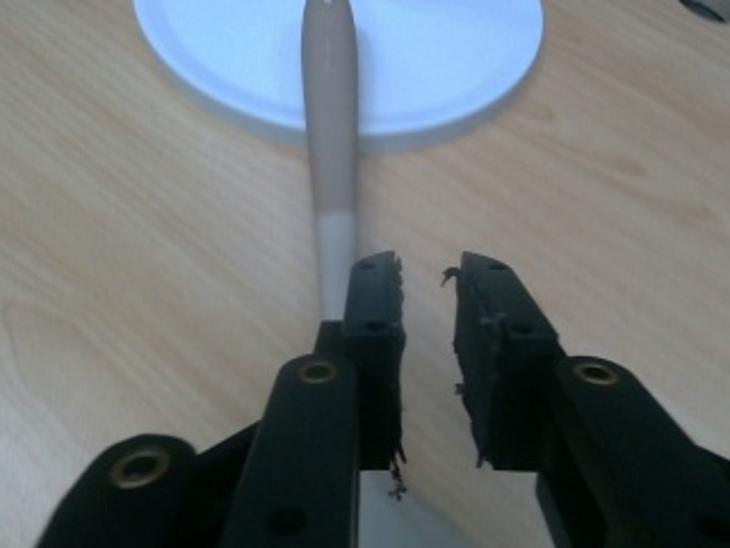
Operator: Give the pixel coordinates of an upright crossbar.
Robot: Not in this picture
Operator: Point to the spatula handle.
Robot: x=331, y=126
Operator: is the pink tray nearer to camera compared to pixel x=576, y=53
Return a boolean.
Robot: Not visible
